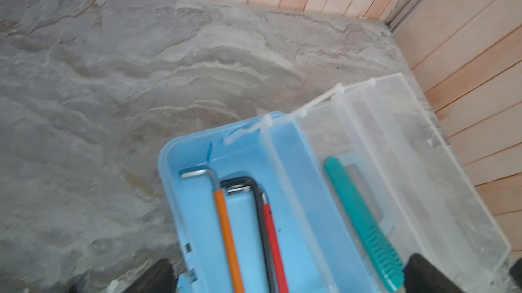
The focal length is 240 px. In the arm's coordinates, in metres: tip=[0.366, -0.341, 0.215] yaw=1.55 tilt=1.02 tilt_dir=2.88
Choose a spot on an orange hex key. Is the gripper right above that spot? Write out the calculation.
Orange hex key: at (229, 239)
Spot straight below the gripper: (218, 275)
Gap right in the picture ≈ 0.005 m
Gap up in the picture ≈ 0.033 m
Picture right, in the arm's axes = (cos(yaw), sin(yaw)) = (cos(1.55), sin(1.55)) = (0.021, 1.000)
Picture up, in the arm's axes = (-sin(yaw), cos(yaw)) = (-1.000, 0.021)
Move = gap right × picture right + gap up × picture up = 0.005 × (0.021, 1.000) + 0.033 × (-1.000, 0.021) = (-0.033, 0.006) m
New position = tip + move = (0.366, -0.341) + (-0.033, 0.006) = (0.333, -0.335) m
Distance to move = √((-0.033)² + 0.006²) = 0.034 m
Lined up (within 0.02 m)? 0.034 ≥ 0.02, so no
